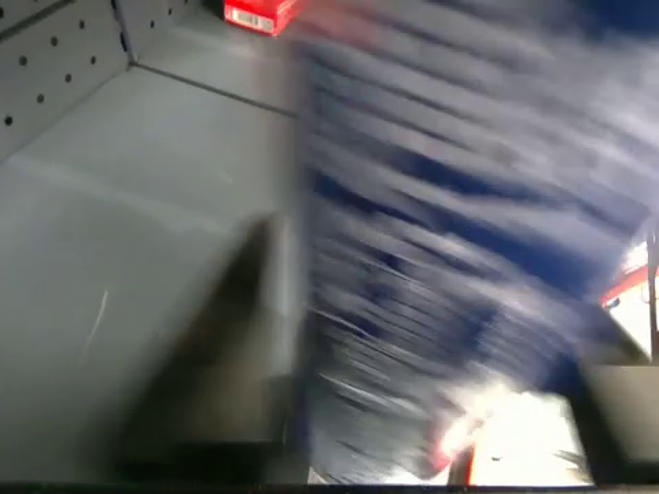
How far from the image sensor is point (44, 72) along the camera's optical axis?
0.891 feet

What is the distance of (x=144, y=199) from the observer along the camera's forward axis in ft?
0.846

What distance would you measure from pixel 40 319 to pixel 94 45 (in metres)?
0.188

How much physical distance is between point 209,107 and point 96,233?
0.122 metres

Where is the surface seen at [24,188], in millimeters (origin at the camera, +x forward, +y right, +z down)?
(252, -165, -32)

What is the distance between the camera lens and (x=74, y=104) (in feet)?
0.974

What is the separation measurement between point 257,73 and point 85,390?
0.818 ft

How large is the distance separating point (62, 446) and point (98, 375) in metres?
0.029

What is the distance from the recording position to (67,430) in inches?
7.12

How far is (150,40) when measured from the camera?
34.4 cm

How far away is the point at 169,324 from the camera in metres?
0.214

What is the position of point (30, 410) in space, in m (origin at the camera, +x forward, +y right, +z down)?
(0.183, -0.119, 0.065)

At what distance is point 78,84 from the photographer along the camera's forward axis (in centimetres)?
29.6

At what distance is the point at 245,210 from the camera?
26.2cm

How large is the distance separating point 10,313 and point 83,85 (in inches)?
6.44

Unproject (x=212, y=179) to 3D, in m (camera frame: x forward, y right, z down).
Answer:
(0.274, -0.070, -0.041)

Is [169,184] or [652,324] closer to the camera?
[169,184]

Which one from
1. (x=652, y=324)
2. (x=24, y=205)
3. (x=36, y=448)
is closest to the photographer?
(x=36, y=448)

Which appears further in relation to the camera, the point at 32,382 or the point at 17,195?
the point at 17,195

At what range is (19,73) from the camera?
258 mm

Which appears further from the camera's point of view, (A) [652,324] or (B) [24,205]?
(A) [652,324]

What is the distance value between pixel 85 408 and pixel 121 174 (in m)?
0.136

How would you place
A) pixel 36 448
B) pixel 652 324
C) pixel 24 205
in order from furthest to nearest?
1. pixel 652 324
2. pixel 24 205
3. pixel 36 448
